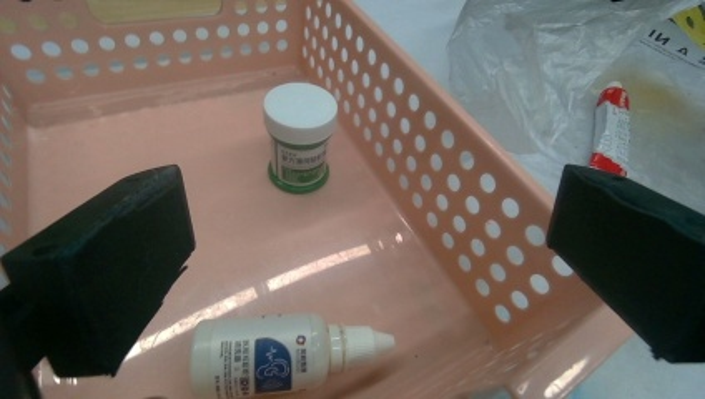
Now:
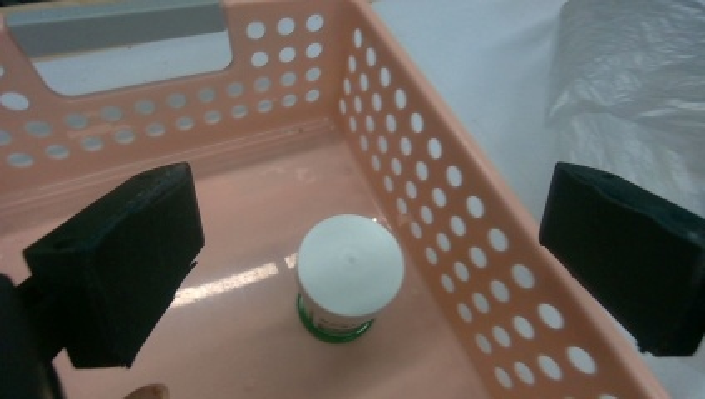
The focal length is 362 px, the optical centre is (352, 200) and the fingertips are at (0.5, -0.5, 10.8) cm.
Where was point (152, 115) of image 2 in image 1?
[161, 46]
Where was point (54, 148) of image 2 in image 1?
[88, 66]
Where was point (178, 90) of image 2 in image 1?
[181, 26]
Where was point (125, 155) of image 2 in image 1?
[141, 80]
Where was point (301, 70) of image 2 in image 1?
[272, 21]
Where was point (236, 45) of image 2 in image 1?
out of view
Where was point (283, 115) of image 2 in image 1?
[260, 59]
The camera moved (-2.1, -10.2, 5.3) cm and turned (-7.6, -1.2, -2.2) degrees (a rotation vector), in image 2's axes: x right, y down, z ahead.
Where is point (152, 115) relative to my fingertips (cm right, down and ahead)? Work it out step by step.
Match in image 1: (161, 46)
Lens distortion: small
With the camera's turn undone = (161, 46) rotated by (7.6, 1.2, 2.2) degrees = (165, -20)
Shift in y = -20 - 115 = -135 px
Pixels from centre = -20 - 200 = -220 px
Depth = (focal length × move down - pixels from centre × move ahead) / shift = (362 × (-10.2) - (-220) × 5.3) / (-135) = (-3692.4 - (-1166)) / (-135) = -2526.4 / (-135) = 18.7 cm
Right of the camera ≈ -10.5 cm
Down from the camera ≈ -4.4 cm
From the fingertips = (right, down, depth) - fingertips = (-10.5, -4.4, 18.7) - (0.5, -0.5, 10.8) = (-11.0, -3.9, 7.9) cm
Would closing now pinch that exact spot? no
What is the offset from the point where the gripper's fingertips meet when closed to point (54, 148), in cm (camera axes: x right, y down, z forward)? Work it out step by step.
Match in image 1: (88, 66)
Lens distortion: small
With the camera's turn undone = (88, 66) rotated by (7.6, 1.2, 2.2) degrees = (90, 0)
Shift in y = 0 - 148 = -148 px
Pixels from centre = 0 - 200 = -200 px
Depth = (focal length × move down - pixels from centre × move ahead) / shift = (362 × (-10.2) - (-200) × 5.3) / (-148) = (-3692.4 - (-1060)) / (-148) = -2632.4 / (-148) = 17.8 cm
Right of the camera ≈ -14.9 cm
Down from the camera ≈ -2.5 cm
From the fingertips = (right, down, depth) - fingertips = (-14.9, -2.5, 17.8) - (0.5, -0.5, 10.8) = (-15.4, -2.0, 7.0) cm
Would closing now pinch that exact spot? no
